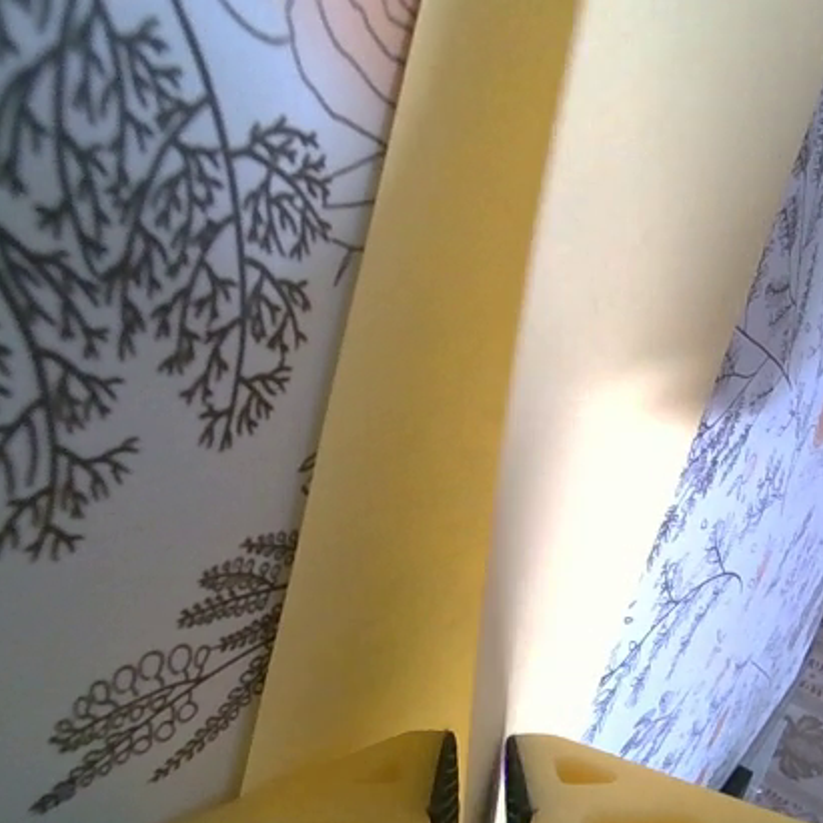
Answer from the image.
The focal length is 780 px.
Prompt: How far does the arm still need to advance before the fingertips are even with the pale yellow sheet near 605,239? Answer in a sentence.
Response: The approach depth from the fingertips to the pale yellow sheet near 605,239 is about 26 mm.

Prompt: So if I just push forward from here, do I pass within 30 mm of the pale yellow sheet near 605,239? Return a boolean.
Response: False

